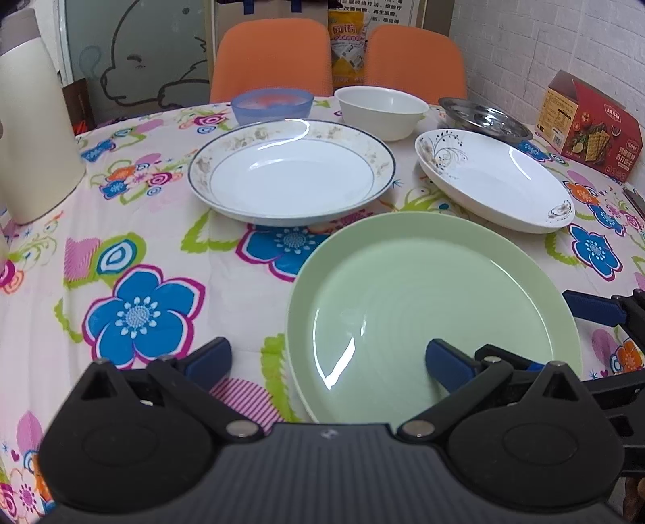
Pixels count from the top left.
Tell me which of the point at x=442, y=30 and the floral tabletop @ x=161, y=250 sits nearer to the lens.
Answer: Should be the floral tabletop @ x=161, y=250.
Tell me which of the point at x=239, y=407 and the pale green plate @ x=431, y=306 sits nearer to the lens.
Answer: Should be the point at x=239, y=407.
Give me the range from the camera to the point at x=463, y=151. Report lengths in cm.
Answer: 30.8 centimetres, roughly.
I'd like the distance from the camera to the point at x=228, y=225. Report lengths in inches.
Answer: The point at x=228, y=225 sits about 8.4 inches away.
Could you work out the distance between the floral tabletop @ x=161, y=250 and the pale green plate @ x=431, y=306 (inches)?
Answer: Around 7.4 inches.
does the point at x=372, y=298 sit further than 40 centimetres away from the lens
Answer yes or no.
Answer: No
